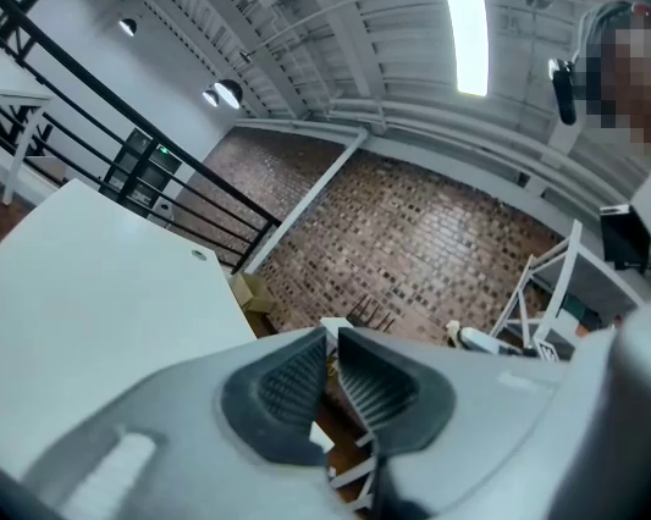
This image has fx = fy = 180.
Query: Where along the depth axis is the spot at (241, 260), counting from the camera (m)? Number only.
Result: 1.99
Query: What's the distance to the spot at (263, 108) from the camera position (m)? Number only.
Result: 3.35
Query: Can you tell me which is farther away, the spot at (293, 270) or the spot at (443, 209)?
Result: spot at (293, 270)
